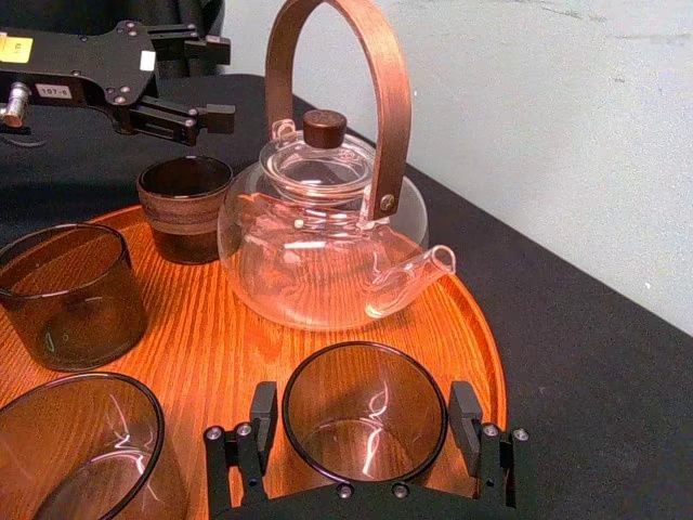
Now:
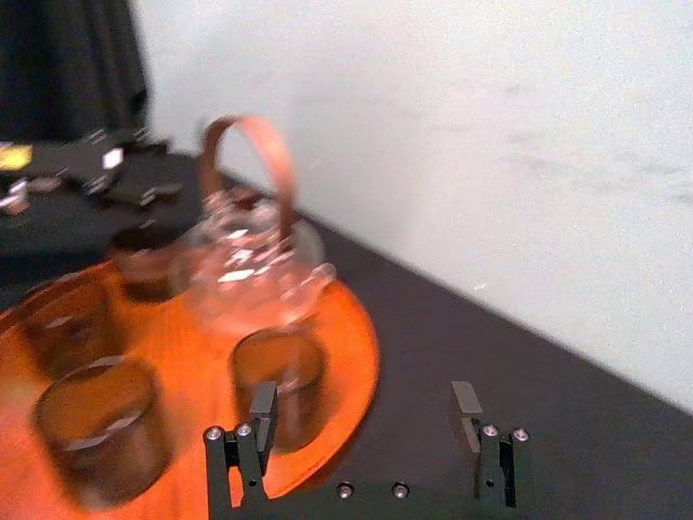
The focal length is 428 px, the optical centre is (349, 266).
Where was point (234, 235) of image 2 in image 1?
[305, 183]
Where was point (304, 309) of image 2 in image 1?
[398, 302]
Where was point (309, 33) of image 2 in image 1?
out of view
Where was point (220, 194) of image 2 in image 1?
[291, 120]
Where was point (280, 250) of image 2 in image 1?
[373, 214]
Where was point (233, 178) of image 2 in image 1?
[310, 107]
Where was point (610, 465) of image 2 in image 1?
out of view
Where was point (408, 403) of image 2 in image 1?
[550, 475]
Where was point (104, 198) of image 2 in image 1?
[134, 116]
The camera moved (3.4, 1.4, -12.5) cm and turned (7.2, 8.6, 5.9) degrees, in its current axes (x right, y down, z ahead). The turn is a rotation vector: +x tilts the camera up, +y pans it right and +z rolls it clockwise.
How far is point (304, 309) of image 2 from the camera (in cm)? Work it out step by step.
Match in image 1: (398, 302)
Lens distortion: small
Without the rotation = (398, 302) rotated by (-7.2, -8.6, -5.9) degrees = (340, 355)
Parallax in y = 355 - 309 = 46 px
Pixels from centre = 355 - 266 = 89 px
Depth = (focal length × move down - pixels from centre × move ahead) / parallax = (428 × 1.4 - 89 × (-12.5)) / 46 = (599.2 - (-1112.5)) / 46 = 1711.7 / 46 = 37.2 cm
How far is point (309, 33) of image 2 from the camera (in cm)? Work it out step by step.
Match in image 1: out of view, so can't triangulate
Depth ≈ 55.4 cm
